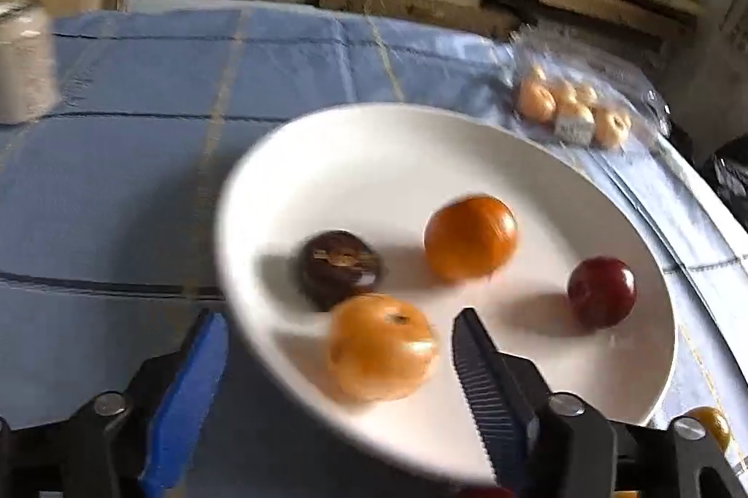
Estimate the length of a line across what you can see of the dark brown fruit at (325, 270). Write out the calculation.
Real size ~ 3.8 cm
Endpoints: (299, 282), (373, 250)
Size in pixels = sqrt((373 - 299)**2 + (282 - 250)**2) = 81 px
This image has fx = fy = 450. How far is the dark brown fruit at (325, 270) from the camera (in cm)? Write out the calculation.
Distance = focal length * real size / size in pixels = 450 * 3.8 / 81 = 21.1 cm
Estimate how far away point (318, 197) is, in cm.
26.2
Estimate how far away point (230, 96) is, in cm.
35.9
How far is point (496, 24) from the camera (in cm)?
126.6
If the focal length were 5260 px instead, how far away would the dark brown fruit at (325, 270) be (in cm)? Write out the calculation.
Distance = focal length * real size / size in pixels = 5260 * 3.8 / 81 = 246.8 cm
